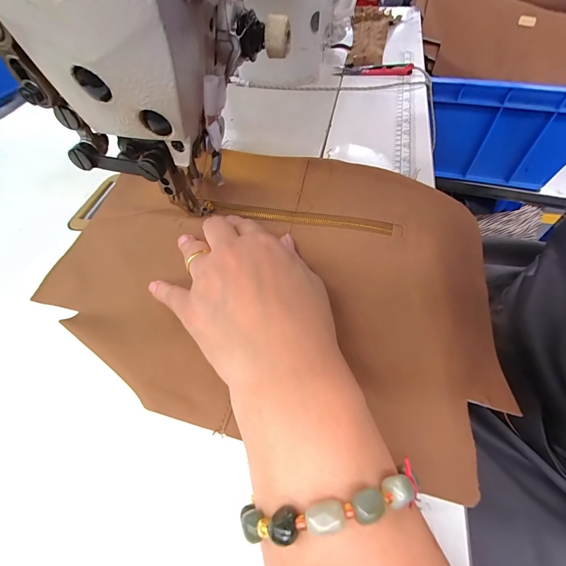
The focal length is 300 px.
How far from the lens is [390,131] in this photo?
34.2cm

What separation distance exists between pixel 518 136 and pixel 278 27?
626 millimetres

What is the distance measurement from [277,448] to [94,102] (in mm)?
194

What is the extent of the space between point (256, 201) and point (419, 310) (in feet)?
0.523

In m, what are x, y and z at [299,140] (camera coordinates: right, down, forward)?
(0.019, -0.162, 0.341)

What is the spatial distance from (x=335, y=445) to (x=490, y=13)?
762 mm

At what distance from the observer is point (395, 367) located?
0.183 meters

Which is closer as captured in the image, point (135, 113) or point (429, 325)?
point (135, 113)

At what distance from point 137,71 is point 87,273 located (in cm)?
16.1

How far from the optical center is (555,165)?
59.8cm

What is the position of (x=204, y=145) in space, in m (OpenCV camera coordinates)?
(-0.054, -0.094, 0.204)

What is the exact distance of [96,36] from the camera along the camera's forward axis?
0.127 m

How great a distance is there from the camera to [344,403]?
0.123m

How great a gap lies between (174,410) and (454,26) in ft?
2.464

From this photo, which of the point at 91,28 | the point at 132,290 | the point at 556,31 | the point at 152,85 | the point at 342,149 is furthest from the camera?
the point at 556,31

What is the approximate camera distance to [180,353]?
185mm

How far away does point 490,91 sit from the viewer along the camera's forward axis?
0.536 metres

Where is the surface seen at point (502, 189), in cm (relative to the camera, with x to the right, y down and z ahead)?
(49.0, -20.9, 66.8)

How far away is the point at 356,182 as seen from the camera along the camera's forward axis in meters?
0.262

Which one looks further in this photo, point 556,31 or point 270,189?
point 556,31

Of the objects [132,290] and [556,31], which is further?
[556,31]

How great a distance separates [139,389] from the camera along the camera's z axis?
17.4cm

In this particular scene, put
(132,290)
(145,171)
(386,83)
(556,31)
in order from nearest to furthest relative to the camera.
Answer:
(145,171) < (132,290) < (386,83) < (556,31)
